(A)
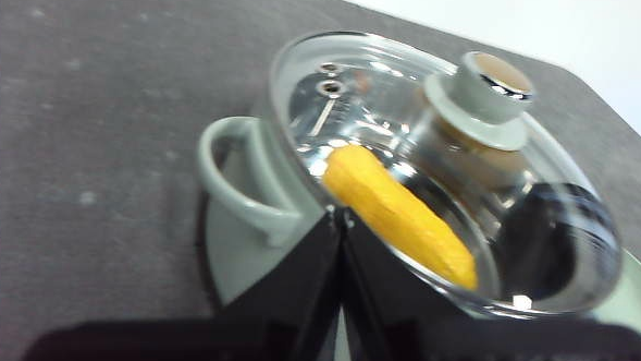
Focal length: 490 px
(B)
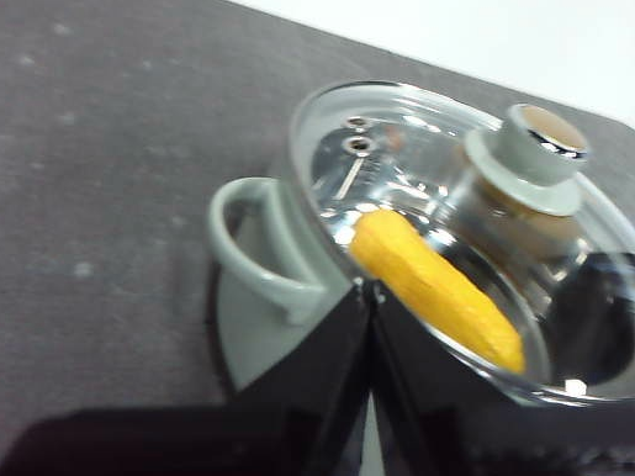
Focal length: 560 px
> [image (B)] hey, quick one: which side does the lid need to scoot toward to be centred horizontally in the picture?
left
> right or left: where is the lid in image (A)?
right
